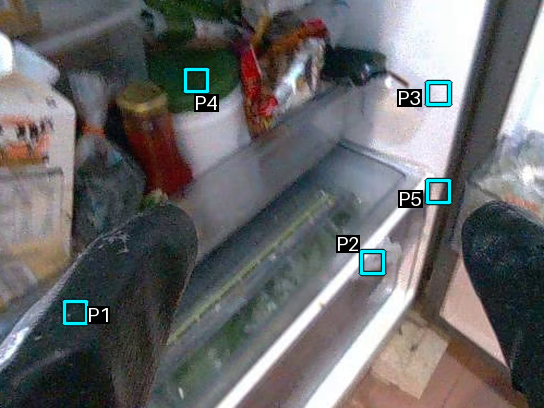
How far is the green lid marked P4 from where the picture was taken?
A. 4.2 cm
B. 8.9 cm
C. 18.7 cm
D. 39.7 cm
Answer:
D.
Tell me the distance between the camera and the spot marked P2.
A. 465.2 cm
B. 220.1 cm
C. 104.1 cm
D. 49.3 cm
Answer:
D.
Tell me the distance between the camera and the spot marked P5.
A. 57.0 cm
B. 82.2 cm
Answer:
A.
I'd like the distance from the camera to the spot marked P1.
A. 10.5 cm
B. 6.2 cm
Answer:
B.
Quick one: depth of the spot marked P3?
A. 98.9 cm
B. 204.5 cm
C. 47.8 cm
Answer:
C.
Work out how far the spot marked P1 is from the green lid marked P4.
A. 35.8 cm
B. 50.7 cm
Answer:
A.
